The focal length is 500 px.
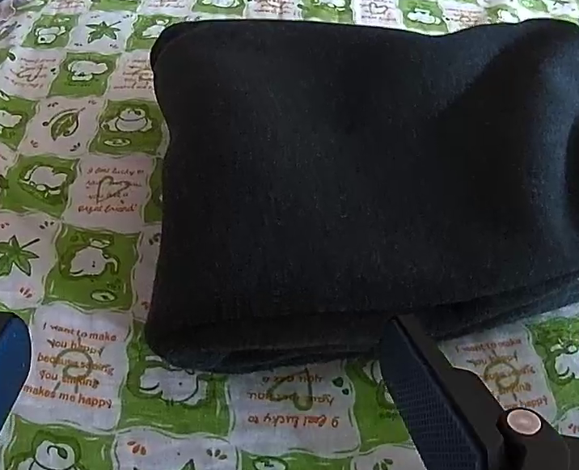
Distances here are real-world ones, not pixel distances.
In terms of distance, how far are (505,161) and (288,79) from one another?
0.295 feet

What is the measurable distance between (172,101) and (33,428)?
133 millimetres

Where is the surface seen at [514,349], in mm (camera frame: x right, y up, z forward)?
(93, -48, 186)

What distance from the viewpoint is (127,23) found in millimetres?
319

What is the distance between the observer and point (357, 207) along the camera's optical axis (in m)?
0.158

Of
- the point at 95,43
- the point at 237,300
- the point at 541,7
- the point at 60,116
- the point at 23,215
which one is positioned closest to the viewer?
the point at 237,300

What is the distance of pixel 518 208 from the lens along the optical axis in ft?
0.537

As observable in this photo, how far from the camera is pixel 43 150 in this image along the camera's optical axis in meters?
0.243

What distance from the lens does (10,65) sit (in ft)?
0.923

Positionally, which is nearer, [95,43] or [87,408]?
[87,408]

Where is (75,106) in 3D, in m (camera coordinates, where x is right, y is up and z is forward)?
(-0.124, 0.075, 0.266)

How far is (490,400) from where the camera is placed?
0.086 meters

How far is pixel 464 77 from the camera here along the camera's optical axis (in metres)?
0.198

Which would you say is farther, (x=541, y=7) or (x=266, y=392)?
(x=541, y=7)

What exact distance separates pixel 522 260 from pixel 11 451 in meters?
0.185

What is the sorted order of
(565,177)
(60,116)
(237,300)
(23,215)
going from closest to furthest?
(237,300) < (565,177) < (23,215) < (60,116)

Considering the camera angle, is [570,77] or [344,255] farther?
[570,77]

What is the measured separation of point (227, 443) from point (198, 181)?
0.087 m

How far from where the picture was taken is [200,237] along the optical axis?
0.142m

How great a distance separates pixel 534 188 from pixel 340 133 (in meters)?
0.076

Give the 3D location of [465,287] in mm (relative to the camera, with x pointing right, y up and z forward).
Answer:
(56, -17, 152)

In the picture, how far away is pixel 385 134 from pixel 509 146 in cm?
4.9

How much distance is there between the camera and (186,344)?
14.1cm
